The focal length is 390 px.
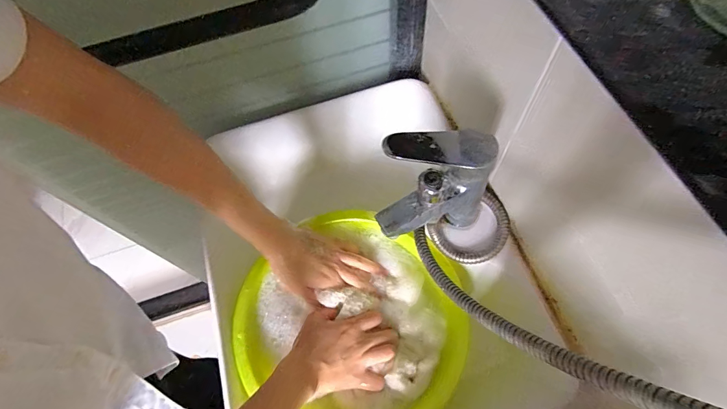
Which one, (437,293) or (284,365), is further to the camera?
(437,293)

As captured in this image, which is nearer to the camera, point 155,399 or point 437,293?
point 155,399

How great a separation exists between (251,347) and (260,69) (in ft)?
1.21

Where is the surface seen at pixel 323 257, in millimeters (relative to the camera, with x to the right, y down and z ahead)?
(-49, 65, 472)

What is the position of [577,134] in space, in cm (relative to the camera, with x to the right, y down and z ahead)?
(17.6, -5.7, 31.7)

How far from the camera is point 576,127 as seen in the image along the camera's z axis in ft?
1.03

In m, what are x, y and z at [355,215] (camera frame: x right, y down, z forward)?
(-0.011, 0.014, 0.516)

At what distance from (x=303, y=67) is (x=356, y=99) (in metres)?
0.09

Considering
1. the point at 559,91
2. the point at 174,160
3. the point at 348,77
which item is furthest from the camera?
the point at 348,77

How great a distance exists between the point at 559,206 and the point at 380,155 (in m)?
0.30

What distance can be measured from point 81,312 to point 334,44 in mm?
429

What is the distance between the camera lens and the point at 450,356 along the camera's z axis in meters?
0.45

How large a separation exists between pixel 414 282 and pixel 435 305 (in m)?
0.04

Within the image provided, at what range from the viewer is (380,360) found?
44.1 centimetres

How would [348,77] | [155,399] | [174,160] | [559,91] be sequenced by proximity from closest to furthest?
[559,91], [174,160], [155,399], [348,77]

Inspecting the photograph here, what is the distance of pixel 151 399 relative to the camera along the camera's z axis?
0.39m

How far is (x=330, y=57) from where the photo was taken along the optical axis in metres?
0.55

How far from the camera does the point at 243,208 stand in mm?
417

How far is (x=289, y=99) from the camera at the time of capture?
1.949 feet

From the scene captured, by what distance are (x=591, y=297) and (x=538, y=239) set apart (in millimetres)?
84

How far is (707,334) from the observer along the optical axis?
260mm

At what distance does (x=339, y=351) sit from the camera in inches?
16.83

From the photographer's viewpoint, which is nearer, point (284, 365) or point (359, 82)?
point (284, 365)
